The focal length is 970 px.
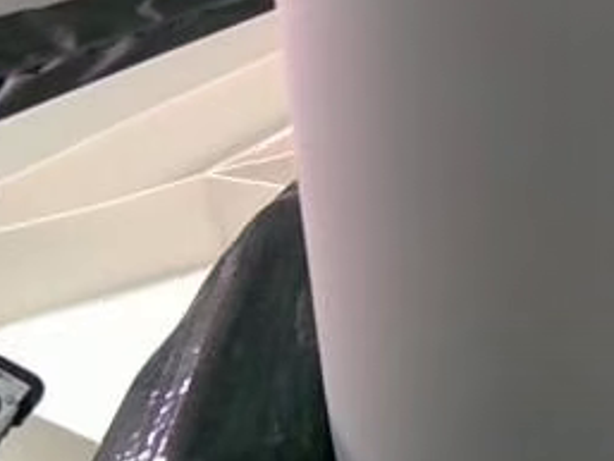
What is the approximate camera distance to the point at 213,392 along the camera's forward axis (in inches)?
2.46

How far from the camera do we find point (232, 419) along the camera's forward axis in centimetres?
6.1

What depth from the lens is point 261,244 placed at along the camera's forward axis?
0.228ft

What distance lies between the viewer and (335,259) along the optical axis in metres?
0.06

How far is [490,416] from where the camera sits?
0.06m
